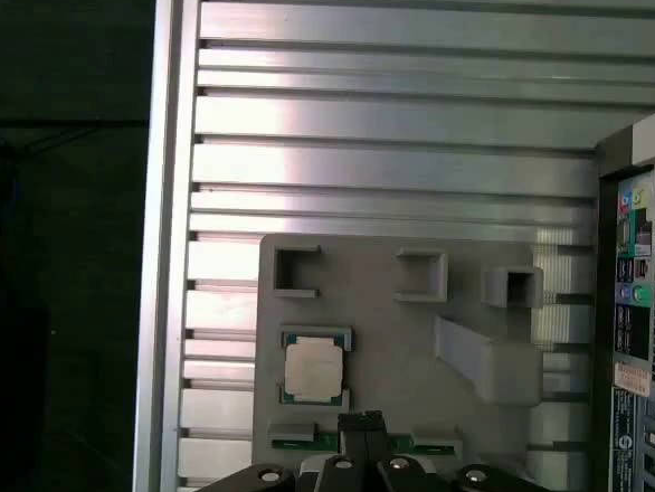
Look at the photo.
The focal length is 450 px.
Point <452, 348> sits 0.306 m from the camera.
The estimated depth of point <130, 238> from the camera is 1.223 m.
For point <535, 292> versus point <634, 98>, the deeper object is point <634, 98>.
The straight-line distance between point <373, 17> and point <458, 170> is 0.146 m.
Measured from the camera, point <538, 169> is 0.361 m away.
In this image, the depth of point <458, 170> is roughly 0.363 m.
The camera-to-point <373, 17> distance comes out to 0.371 m.
